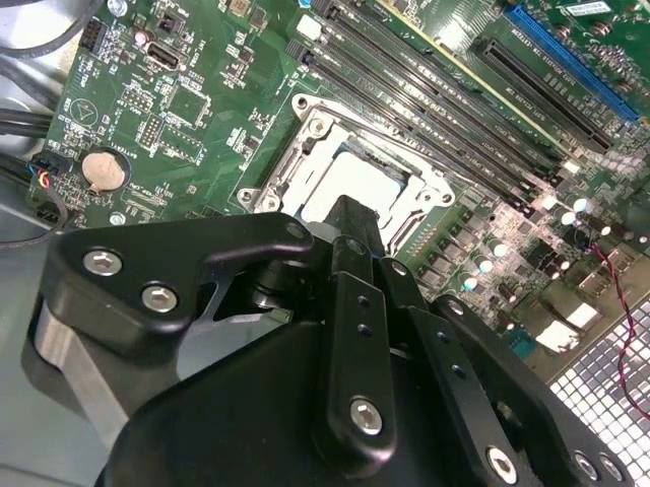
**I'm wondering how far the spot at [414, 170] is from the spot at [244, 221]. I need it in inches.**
5.2 inches.

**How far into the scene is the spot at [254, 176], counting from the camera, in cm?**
21.1 centimetres.

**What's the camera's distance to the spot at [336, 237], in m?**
0.128 metres.

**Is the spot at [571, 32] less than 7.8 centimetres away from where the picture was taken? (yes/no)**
No.

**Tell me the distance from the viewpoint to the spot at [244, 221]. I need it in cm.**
10.7 centimetres.

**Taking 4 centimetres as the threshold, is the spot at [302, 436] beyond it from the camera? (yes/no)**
Yes.

